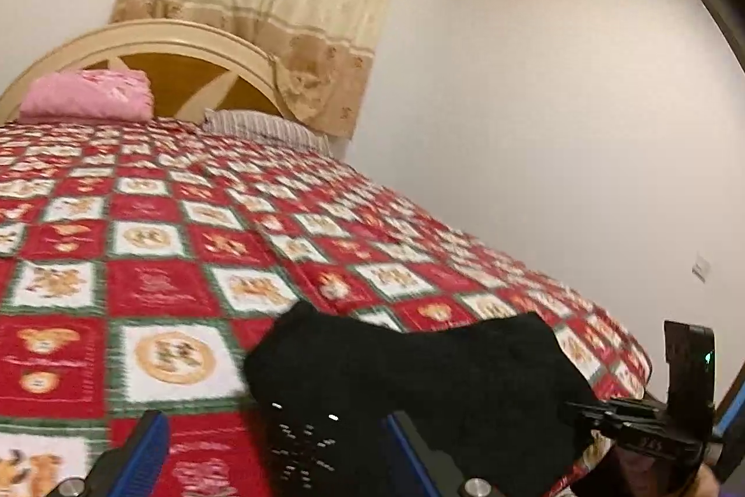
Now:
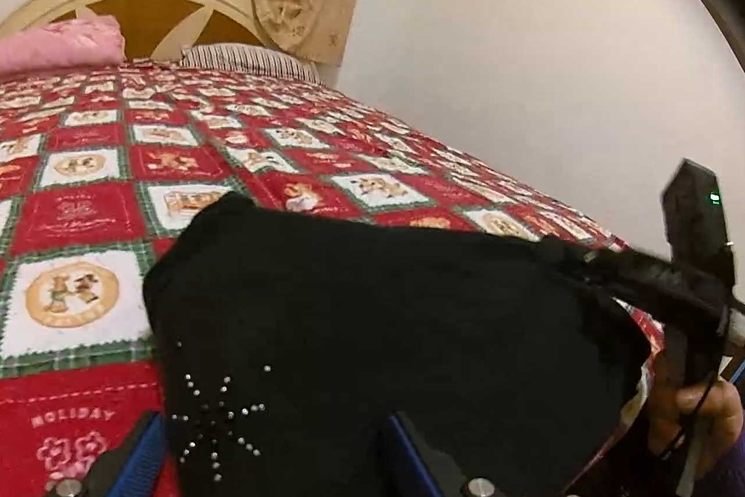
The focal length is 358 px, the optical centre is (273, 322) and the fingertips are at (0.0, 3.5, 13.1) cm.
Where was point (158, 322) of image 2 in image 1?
[257, 389]
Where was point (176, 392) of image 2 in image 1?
[274, 434]
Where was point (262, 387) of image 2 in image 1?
[336, 431]
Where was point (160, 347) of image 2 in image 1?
[257, 404]
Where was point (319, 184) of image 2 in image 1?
[346, 274]
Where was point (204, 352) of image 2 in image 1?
[295, 411]
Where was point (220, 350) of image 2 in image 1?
[306, 410]
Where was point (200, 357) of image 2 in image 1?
[291, 414]
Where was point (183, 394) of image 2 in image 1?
[280, 436]
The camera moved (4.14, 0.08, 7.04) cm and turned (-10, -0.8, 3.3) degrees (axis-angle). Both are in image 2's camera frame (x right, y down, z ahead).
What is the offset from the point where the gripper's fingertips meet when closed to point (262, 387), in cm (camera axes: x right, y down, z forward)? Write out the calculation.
Match in image 1: (336, 431)
Lens distortion: small
Corrected for the turn = (336, 431) rotated by (10, 0.8, -3.3) degrees = (343, 362)
Disparity in x = 343 - 262 = 81 px
Pixels from centre = 343 - 273 = 70 px
Depth = (focal length * move right - pixels from centre * move ahead) / disparity = (358 * 4.14 - 70 * 7.04) / 81 = (1482.12 - 492.8) / 81 = 989.32 / 81 = 12.2 cm
Right of the camera = (x - centre x) * depth / focal length = (262 - 273) * 12.2 / 358 = -0.4 cm
Down from the camera = (y - centre y) * depth / focal length = (387 - 322) * 12.2 / 358 = 2.2 cm
Offset = (right, down, depth) - fingertips = (-0.4, 2.2, 12.2) - (0.0, 3.5, 13.1) = (-0.4, -1.3, -0.9) cm
Between the fingers? maybe
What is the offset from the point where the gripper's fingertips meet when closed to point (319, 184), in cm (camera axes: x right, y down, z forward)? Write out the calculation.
Match in image 1: (346, 274)
Lens distortion: small
Corrected for the turn = (346, 274) rotated by (10, 0.8, -3.3) degrees = (349, 203)
Disparity in x = 349 - 319 = 30 px
Pixels from centre = 349 - 273 = 76 px
Depth = (focal length * move right - pixels from centre * move ahead) / disparity = (358 * 4.14 - 76 * 7.04) / 30 = (1482.12 - 535.04) / 30 = 947.08 / 30 = 31.6 cm
Right of the camera ~ 4.3 cm
Down from the camera ~ -12.9 cm
Offset = (right, down, depth) - fingertips = (4.3, -12.9, 31.6) - (0.0, 3.5, 13.1) = (4.3, -16.4, 18.5) cm
Between the fingers? no
